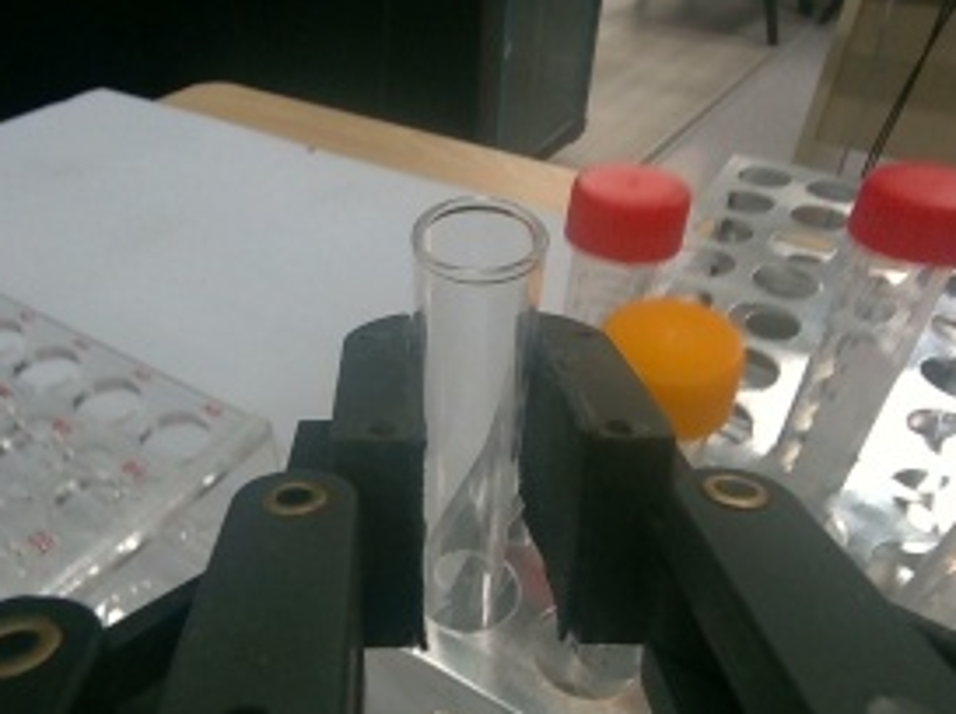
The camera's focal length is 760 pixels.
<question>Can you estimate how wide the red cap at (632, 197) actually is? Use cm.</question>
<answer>About 2.0 centimeters</answer>
